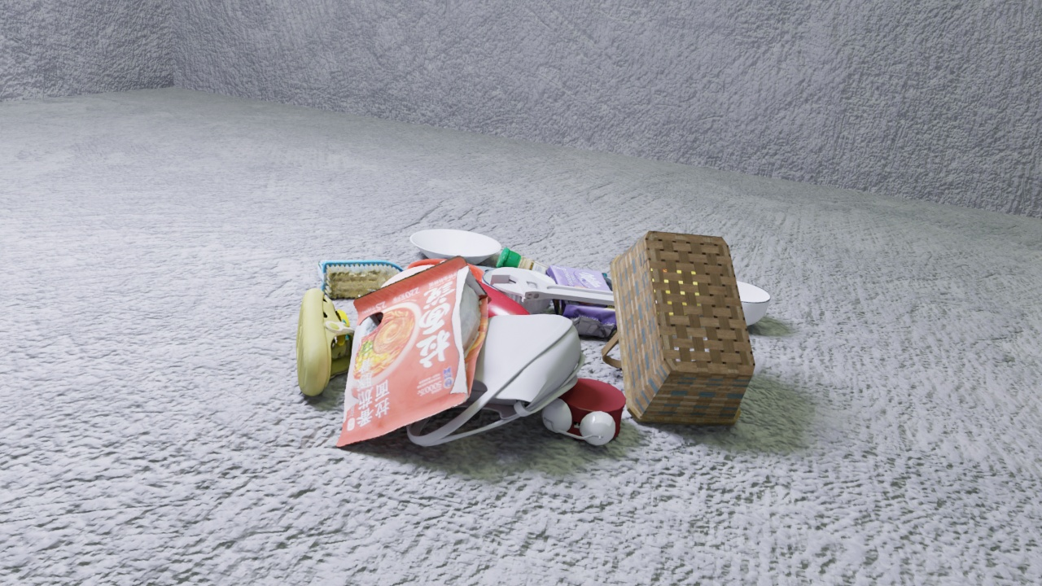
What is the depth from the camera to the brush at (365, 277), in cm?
121.5
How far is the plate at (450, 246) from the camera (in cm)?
143.1
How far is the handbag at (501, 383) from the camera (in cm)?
86.2
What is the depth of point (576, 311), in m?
1.191
